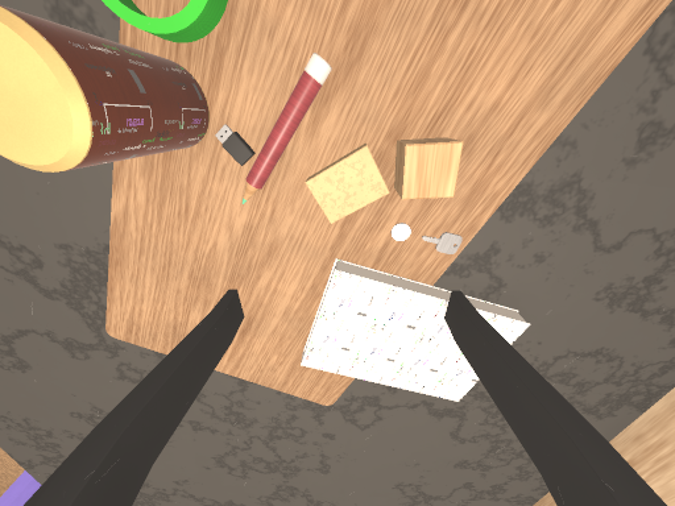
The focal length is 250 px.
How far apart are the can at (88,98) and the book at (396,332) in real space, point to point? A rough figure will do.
31cm

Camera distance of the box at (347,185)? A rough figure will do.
22cm

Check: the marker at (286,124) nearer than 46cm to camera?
yes

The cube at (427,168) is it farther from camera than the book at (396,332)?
no

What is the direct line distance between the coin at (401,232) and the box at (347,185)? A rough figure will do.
8cm

